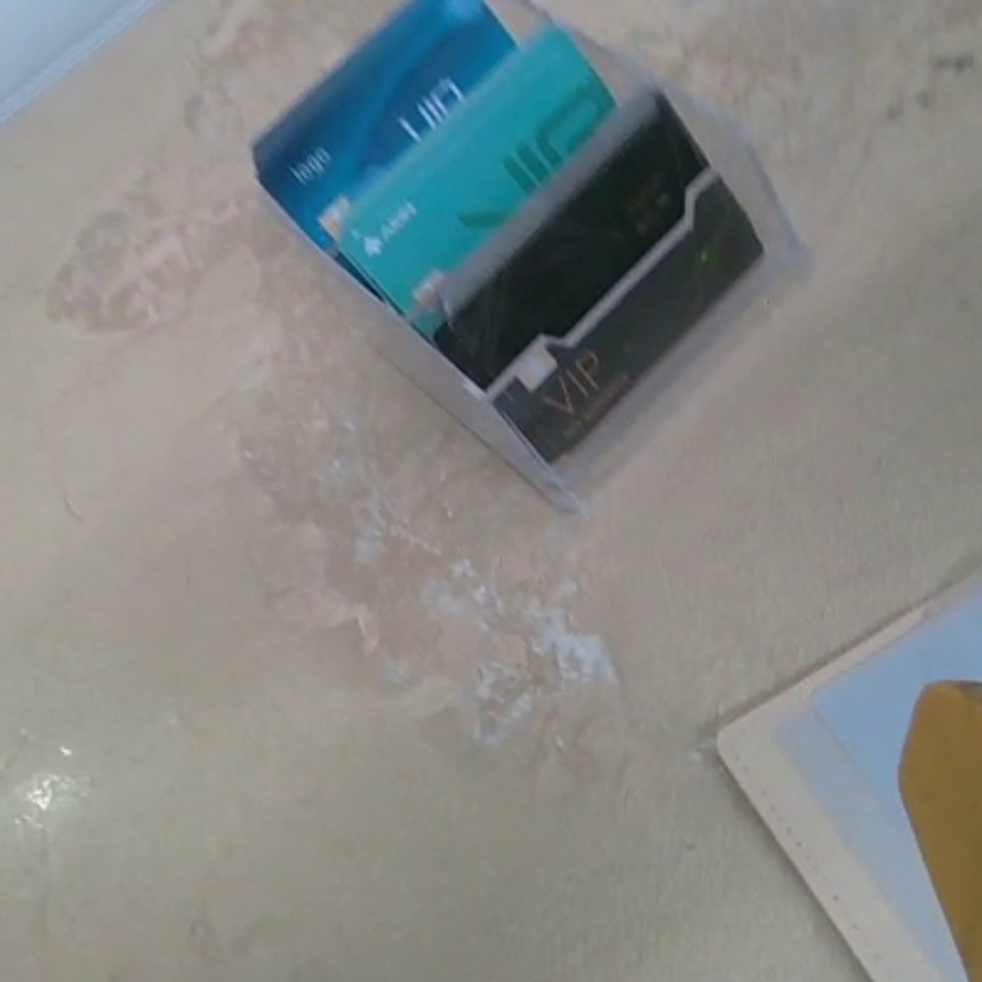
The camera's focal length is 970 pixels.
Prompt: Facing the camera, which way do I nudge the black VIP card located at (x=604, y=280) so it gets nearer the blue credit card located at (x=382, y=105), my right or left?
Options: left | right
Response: right

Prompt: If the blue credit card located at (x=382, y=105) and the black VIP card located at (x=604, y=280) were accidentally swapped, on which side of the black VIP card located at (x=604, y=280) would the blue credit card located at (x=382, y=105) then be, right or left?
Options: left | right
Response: right

